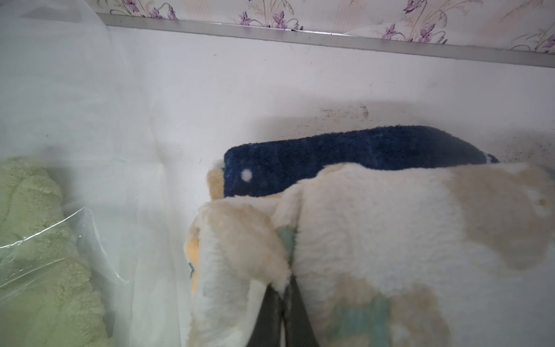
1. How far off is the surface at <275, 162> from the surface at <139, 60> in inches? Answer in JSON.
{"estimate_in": 10.8}
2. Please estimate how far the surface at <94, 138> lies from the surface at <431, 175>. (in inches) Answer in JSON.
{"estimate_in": 14.0}
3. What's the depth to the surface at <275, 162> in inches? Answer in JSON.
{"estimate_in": 7.0}
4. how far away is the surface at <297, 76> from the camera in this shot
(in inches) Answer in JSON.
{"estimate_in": 11.5}
